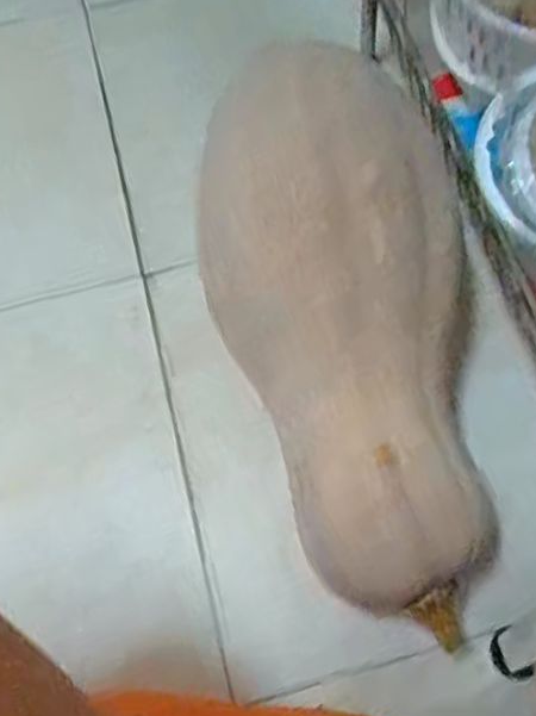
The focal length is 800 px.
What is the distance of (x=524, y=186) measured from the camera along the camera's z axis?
443mm

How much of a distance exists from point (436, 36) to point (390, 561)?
1.262 ft

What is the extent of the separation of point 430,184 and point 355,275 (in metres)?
0.074

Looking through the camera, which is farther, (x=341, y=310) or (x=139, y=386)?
(x=139, y=386)

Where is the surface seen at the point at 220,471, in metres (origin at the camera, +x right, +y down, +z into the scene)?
(-0.031, 0.076, 0.542)

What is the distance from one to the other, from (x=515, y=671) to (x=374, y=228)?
0.258 m

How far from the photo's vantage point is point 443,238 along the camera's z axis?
1.443ft

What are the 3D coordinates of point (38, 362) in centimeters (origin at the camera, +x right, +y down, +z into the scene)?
(-16.3, 0.3, 57.8)

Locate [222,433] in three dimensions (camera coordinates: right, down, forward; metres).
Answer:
(-0.031, 0.050, 0.543)

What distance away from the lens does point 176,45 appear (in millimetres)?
853

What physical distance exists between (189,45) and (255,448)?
516 millimetres

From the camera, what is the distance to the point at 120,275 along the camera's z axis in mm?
596

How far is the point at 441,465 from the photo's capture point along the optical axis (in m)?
0.410

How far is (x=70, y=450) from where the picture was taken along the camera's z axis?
1.834 feet

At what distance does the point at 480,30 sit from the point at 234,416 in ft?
1.023

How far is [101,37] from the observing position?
798mm

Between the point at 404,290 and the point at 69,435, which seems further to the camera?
the point at 69,435

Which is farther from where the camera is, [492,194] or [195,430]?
[195,430]

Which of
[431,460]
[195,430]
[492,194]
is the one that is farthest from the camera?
[195,430]

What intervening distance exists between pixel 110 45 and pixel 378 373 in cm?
55.1

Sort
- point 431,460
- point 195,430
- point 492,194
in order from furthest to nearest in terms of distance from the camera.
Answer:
point 195,430 → point 492,194 → point 431,460

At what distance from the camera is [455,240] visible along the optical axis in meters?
0.449

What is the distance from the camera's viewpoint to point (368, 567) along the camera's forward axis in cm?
41.6
